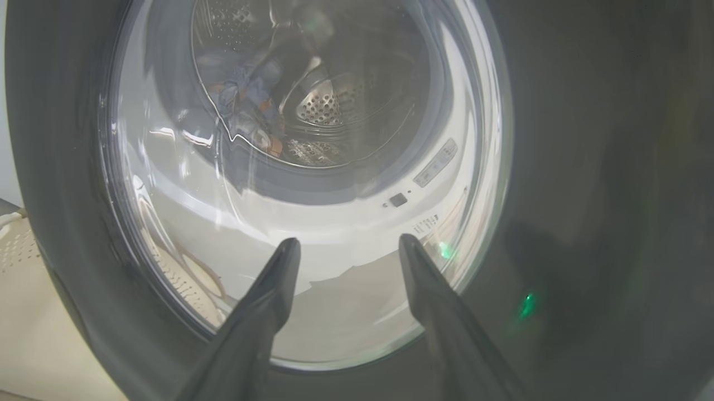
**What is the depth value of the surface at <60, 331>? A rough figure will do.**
35 cm or so.

